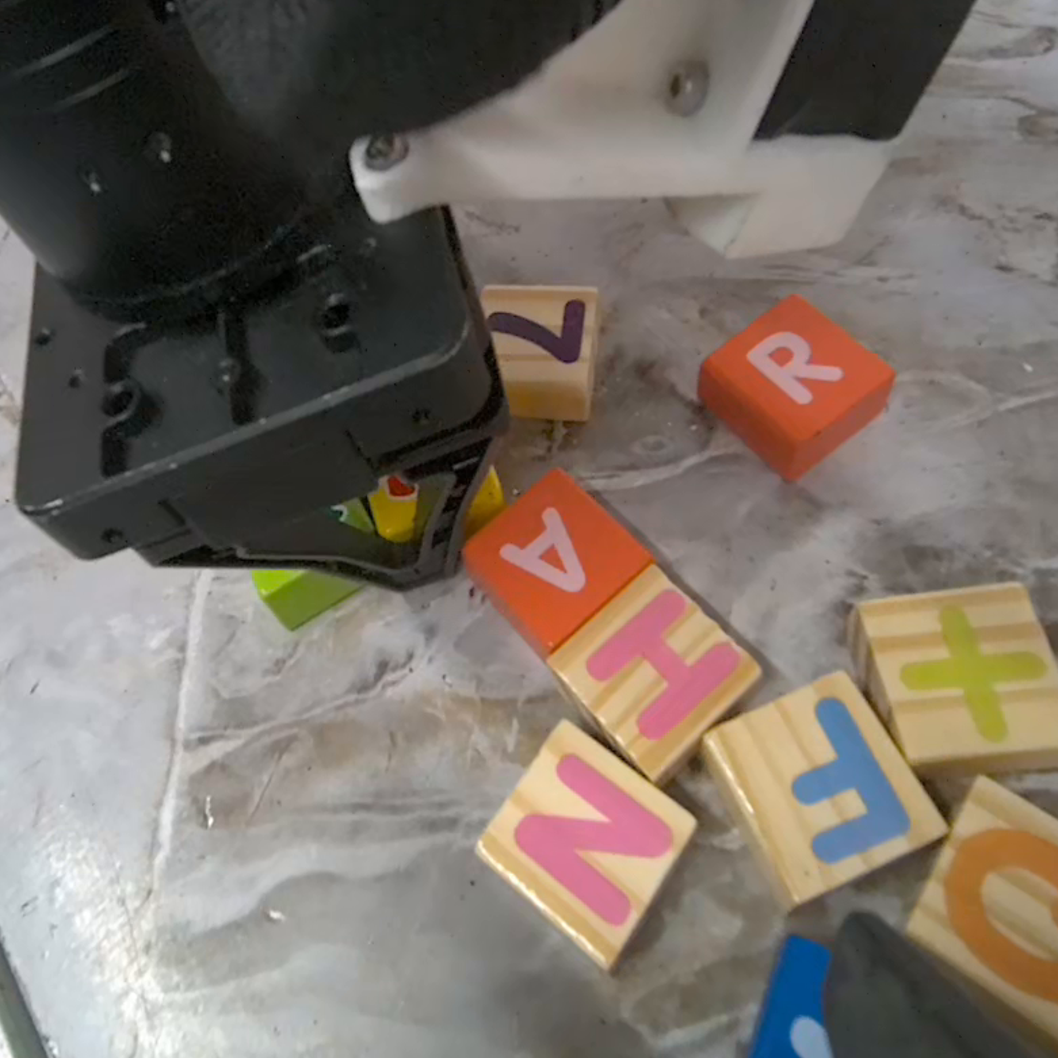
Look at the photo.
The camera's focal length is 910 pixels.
Operator: Along the viewing direction, how far away is the glared wood block near (824, 793)? (Unit: centimetres) Tell me briefly.
Robot: That's 16.1 cm.
Operator: gripper aperture needed for the glared wood block near (824, 793)? (Unit: centimetres) Tell me briefly.
Robot: It measures about 3.0 cm.
